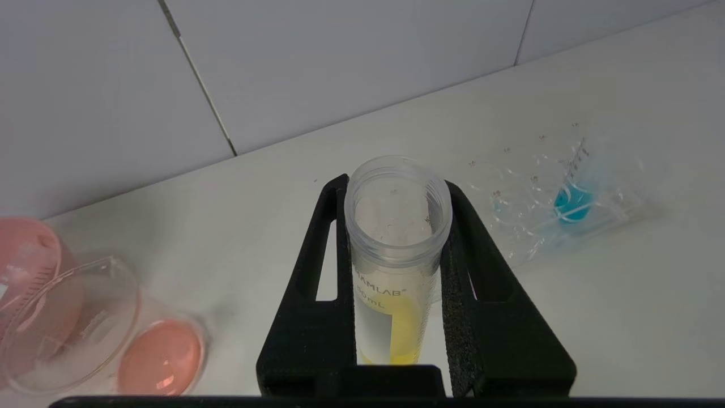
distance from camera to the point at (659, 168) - 39.1 cm.
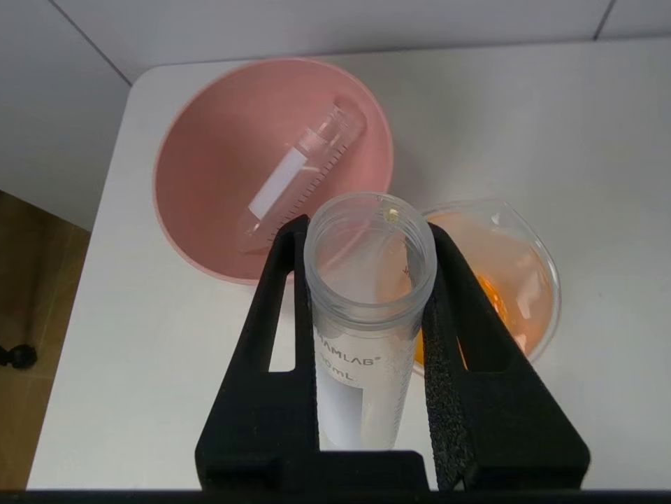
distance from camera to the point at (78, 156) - 59.5 cm.
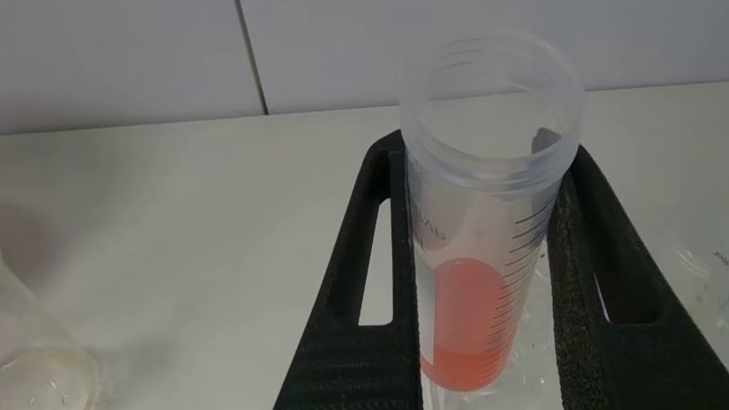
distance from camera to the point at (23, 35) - 39.2 cm.
